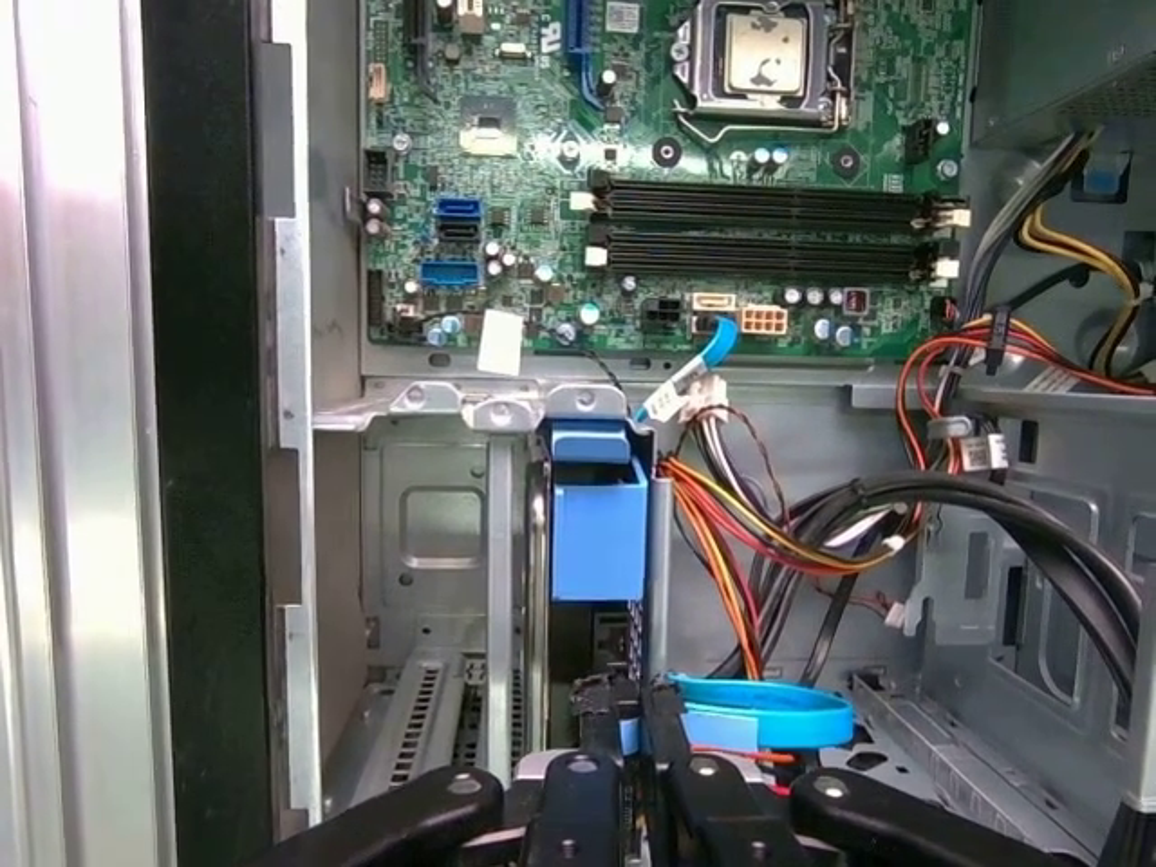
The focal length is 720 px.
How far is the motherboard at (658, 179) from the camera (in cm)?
29.8
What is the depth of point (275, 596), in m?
0.14
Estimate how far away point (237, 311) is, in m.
0.13
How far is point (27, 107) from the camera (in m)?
0.12
